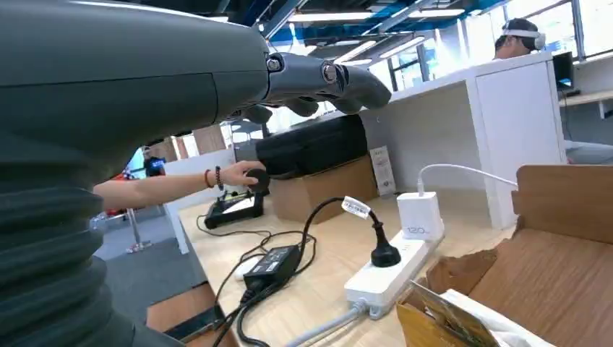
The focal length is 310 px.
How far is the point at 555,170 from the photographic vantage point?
25.1 centimetres

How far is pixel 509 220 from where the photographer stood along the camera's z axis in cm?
46.8

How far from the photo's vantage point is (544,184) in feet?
0.853

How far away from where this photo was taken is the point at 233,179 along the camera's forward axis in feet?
2.768

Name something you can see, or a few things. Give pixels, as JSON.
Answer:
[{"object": "power strip", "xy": [387, 278]}, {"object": "cardboard box", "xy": [549, 267]}]

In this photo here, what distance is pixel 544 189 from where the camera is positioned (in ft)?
0.856
